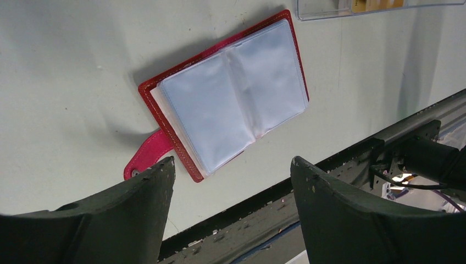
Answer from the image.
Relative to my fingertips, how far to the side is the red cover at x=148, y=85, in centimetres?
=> Left 6 centimetres.
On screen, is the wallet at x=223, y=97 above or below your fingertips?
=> Above.
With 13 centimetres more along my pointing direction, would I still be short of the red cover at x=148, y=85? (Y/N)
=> N.
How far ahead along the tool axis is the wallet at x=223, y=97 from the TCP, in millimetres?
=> 77 millimetres.
